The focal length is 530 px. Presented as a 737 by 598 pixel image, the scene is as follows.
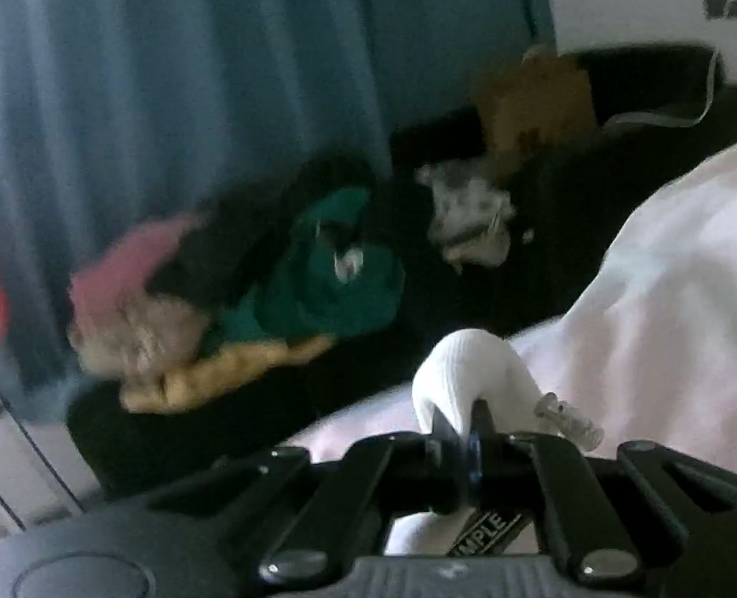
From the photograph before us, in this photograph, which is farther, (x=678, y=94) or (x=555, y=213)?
(x=678, y=94)

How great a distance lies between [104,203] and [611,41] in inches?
56.69

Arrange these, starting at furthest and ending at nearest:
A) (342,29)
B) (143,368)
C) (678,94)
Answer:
(342,29), (678,94), (143,368)

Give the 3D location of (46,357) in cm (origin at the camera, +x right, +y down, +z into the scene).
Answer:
(-76.7, 13.7, 109.3)

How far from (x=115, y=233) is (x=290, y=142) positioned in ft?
1.58

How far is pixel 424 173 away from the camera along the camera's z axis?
3.997ft

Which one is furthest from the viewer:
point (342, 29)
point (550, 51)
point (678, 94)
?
point (550, 51)

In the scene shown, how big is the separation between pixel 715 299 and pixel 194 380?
29.17 inches

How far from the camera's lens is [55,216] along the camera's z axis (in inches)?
43.07

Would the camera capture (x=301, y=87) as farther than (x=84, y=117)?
Yes

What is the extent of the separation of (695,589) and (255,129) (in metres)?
1.31

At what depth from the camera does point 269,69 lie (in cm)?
120.6

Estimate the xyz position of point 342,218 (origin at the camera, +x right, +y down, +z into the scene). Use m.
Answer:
(-0.049, -0.144, 0.957)

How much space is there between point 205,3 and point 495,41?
0.84 m

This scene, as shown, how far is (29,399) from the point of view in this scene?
95.0 cm

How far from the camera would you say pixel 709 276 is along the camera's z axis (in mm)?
321

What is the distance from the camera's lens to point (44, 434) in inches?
35.78

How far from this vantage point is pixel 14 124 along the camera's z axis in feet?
3.26

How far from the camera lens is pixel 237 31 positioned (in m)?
1.15

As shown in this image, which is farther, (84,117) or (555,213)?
(84,117)

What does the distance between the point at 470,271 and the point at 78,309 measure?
2.629 feet

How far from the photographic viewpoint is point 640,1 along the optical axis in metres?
1.15

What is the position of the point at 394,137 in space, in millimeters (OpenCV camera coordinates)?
(61, -418, 1340)
